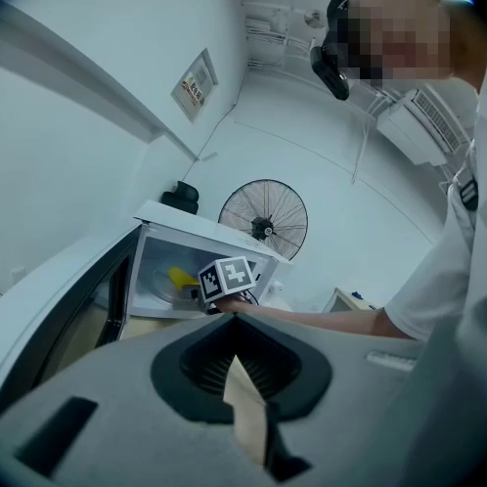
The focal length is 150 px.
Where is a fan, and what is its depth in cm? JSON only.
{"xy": [268, 210], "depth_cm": 115.0}
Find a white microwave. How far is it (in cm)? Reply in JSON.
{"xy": [98, 287], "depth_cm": 10.2}
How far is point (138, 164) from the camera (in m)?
0.98
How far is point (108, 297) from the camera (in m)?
0.19
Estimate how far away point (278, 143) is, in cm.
149.4
